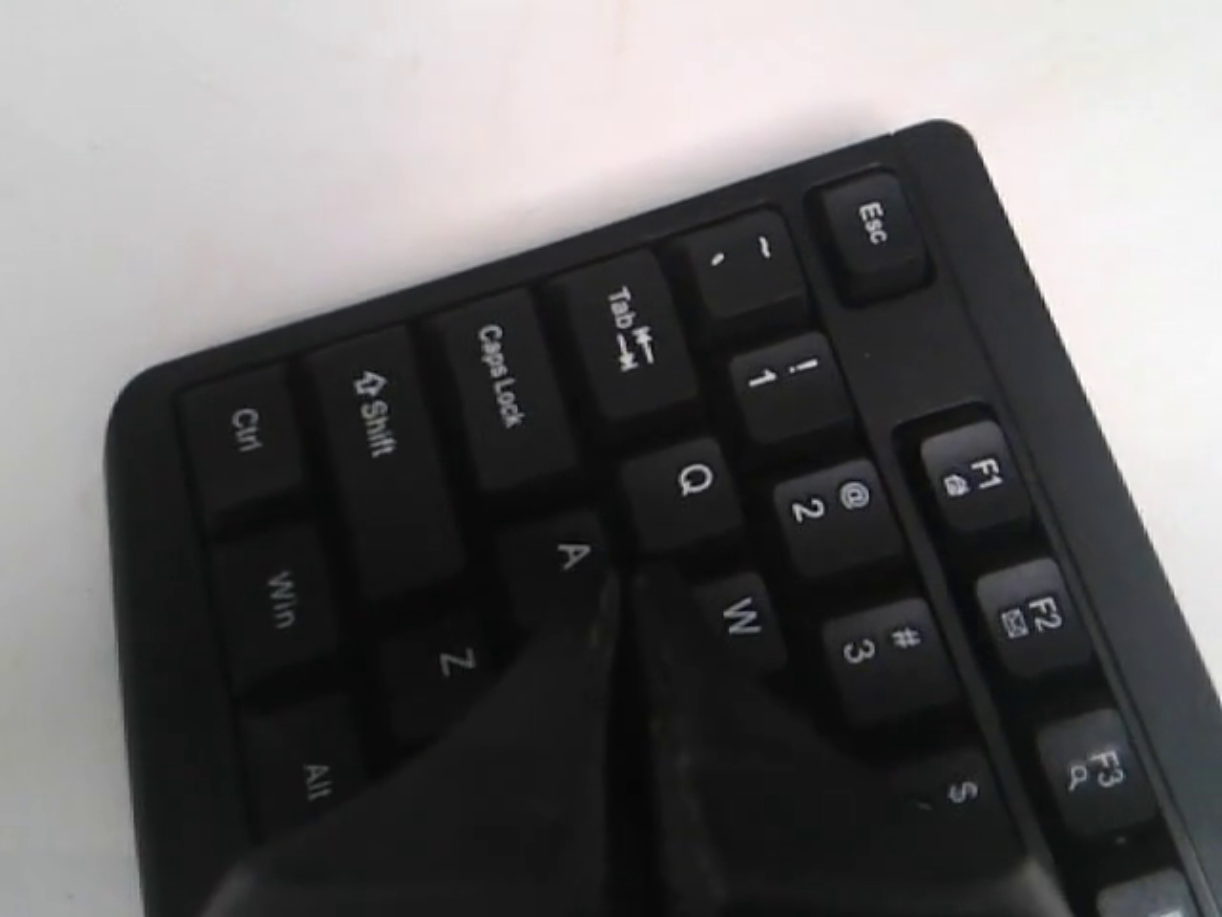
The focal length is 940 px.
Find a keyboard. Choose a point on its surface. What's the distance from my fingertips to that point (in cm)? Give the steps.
Where the fingertips would meet: pixel (621, 684), depth ≈ 12.0 cm
Keyboard: pixel (787, 386), depth ≈ 13.1 cm
Ahead = object depth − fingertip depth = 13.1 − 12.0 = 1.1 cm
Right of the fingertips ≈ 2.3 cm
Down from the fingertips ≈ -3.8 cm
Total distance = √(ahead² + right² + down²) = √(1.1² + 2.3² + (-3.8)²) = 4.6 cm
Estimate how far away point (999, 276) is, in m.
0.134
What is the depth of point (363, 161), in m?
0.166
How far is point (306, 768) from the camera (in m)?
0.125
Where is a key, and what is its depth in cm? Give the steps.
Pixel: (405, 543)
Edge pixels: (354, 340), (416, 587)
Size in pixels = √((416 − 354)² + (587 − 340)²) = 255 px
True size ≈ 3.7 cm
Depth = focal length × true size / size in pixels = 940 × 3.7 / 255 = 13.6 cm
